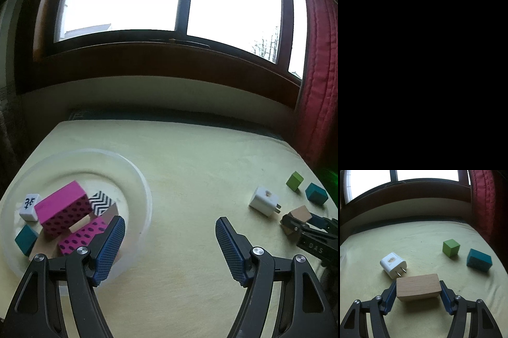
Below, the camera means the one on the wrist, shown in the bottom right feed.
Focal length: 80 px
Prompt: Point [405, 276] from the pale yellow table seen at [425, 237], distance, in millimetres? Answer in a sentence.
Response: A string stretched from point [405, 276] to the pale yellow table seen at [425, 237] would measure 144 millimetres.

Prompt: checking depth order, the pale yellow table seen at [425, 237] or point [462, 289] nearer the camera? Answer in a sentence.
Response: Out of the pale yellow table seen at [425, 237] and point [462, 289], closest to the camera is point [462, 289].

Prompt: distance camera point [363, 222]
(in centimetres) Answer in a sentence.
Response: From where the picture was taken, point [363, 222] is about 42.1 centimetres away.

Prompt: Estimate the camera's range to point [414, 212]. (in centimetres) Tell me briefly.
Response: The camera sees point [414, 212] at a depth of 43.2 centimetres.

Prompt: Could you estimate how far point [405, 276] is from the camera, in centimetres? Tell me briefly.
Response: The range from the camera to point [405, 276] is 14.5 centimetres.

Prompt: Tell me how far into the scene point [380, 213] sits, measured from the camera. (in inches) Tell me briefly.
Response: Point [380, 213] sits 16.0 inches from the camera.

